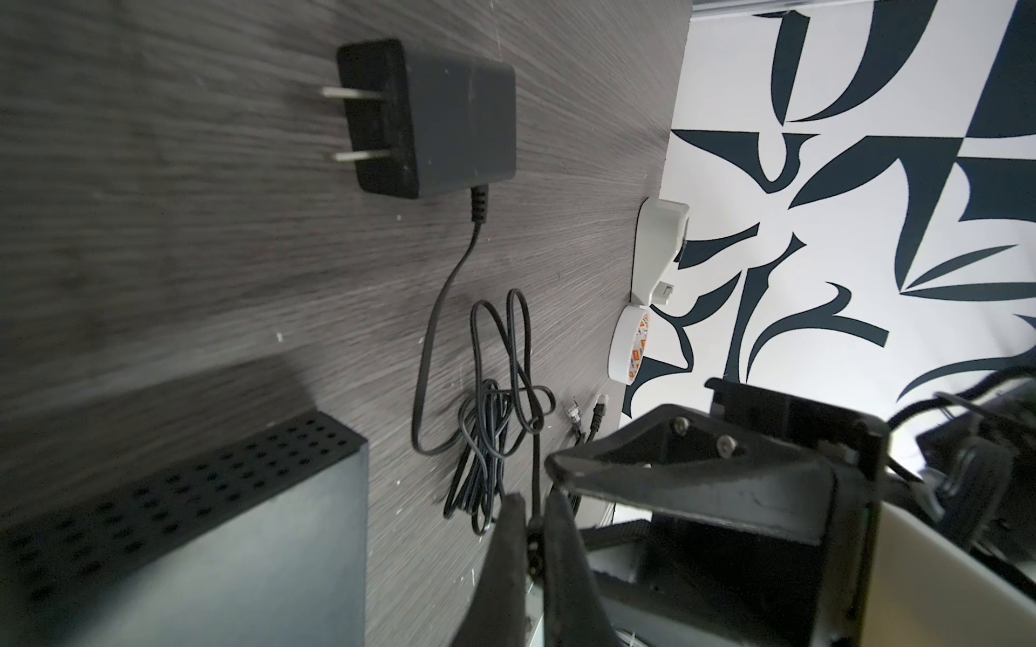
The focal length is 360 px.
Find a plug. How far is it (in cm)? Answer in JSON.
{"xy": [429, 102], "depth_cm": 9.4}
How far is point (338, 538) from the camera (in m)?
0.10
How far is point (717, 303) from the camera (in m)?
0.54
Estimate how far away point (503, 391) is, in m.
0.20
